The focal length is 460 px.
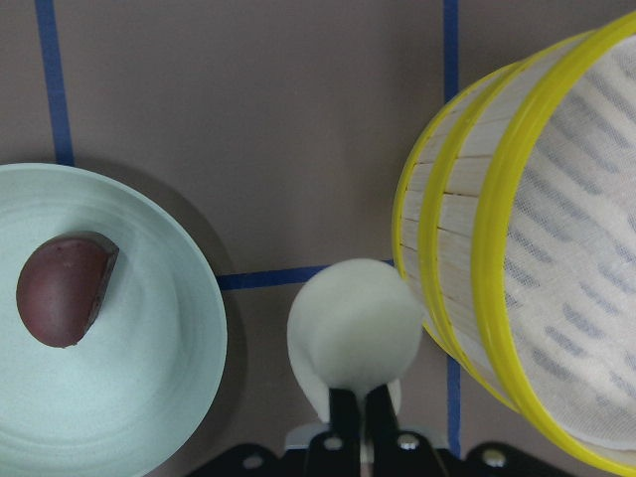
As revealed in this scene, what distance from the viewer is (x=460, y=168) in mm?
213

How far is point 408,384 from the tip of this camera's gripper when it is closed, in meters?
0.177

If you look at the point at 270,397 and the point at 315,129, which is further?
the point at 270,397

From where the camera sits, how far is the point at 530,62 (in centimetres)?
21.0

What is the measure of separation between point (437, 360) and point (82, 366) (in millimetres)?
234

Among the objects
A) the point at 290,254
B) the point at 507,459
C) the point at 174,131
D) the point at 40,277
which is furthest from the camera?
the point at 290,254

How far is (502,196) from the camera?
0.185m

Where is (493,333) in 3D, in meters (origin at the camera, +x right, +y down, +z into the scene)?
(0.072, 0.040, 0.194)

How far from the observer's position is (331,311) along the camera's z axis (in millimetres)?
170

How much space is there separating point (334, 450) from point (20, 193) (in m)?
0.244

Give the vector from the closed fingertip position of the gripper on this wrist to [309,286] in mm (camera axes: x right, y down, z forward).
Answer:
(-17, -39, 24)

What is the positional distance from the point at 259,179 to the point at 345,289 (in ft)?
0.448

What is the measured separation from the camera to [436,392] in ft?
1.075

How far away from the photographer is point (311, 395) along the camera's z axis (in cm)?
18.3

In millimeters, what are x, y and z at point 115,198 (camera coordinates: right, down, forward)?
(-119, -23, 264)

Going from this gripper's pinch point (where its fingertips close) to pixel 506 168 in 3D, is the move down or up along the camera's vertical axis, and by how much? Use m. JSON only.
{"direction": "up", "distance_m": 0.086}

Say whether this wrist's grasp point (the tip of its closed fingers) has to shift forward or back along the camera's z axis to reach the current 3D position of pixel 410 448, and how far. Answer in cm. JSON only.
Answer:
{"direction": "back", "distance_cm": 5.0}

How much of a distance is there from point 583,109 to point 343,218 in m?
0.146

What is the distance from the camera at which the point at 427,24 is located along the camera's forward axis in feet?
0.953

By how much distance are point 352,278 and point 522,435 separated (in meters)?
0.252

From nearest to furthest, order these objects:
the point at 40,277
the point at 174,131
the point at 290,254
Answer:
the point at 40,277, the point at 174,131, the point at 290,254

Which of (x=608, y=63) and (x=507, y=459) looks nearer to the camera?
(x=507, y=459)

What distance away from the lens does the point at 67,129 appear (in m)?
0.270

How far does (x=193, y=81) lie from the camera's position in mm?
276

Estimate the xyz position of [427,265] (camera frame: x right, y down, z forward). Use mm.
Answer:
(53, 14, 232)

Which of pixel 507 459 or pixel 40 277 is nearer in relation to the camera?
pixel 507 459

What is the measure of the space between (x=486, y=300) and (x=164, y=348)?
7.96 inches
